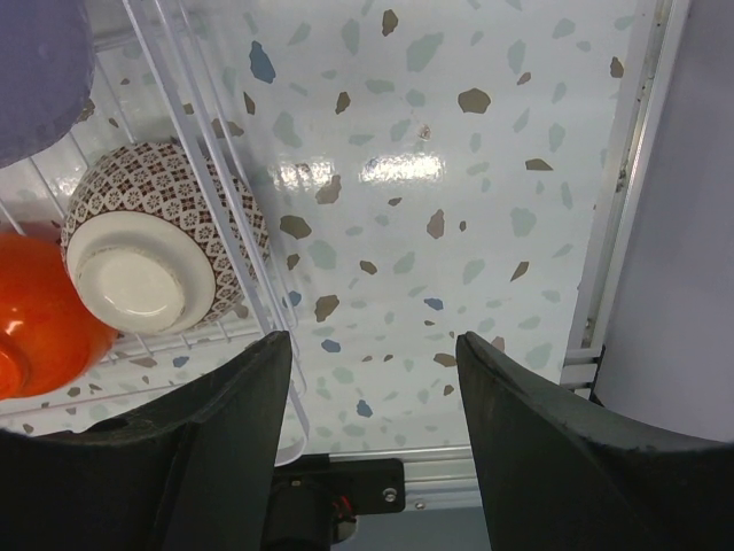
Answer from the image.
Find the left/right offset of the orange bowl seen at [52, 339] relative to the tips of the gripper. Round it.
left by 19cm
How far forward of the tool tip is the orange bowl seen at [52, 339], along the tool axis? Round it.
approximately 6cm
Question for the scene: gripper goes 4cm ahead in its facing direction — is the patterned bowl seen at [146, 261] still beyond it? Answer yes or no.
yes
Tell me which way, left or right, the TCP should go for the patterned bowl seen at [146, 261].
left
